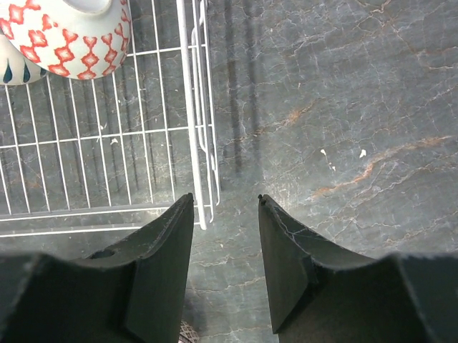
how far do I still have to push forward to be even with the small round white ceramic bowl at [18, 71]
6.4 in along the approach axis.

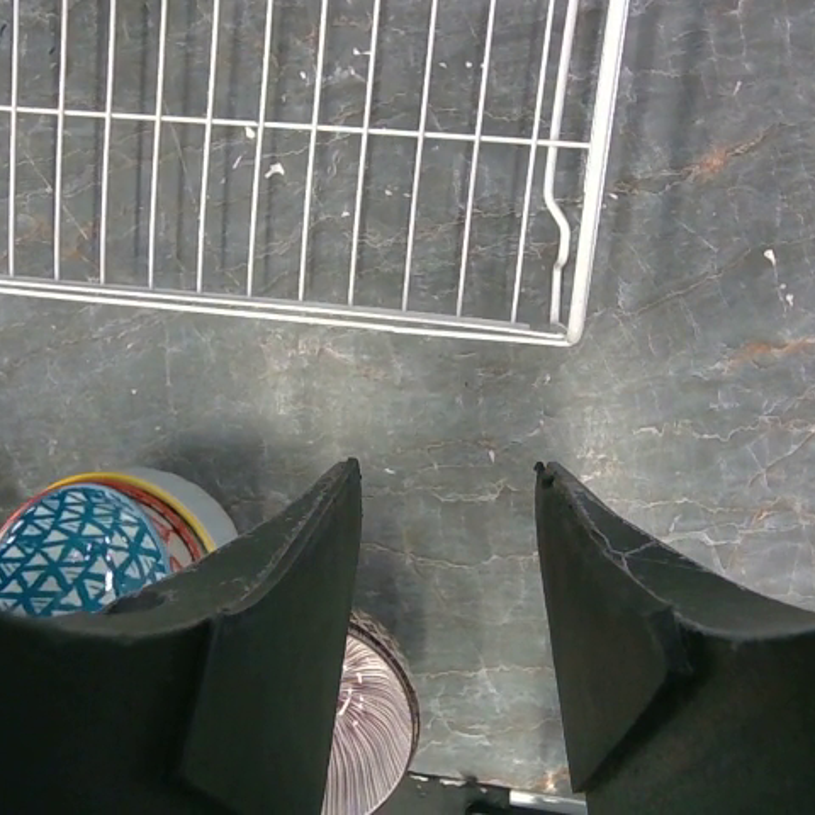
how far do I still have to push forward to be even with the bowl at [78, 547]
2.3 in along the approach axis.

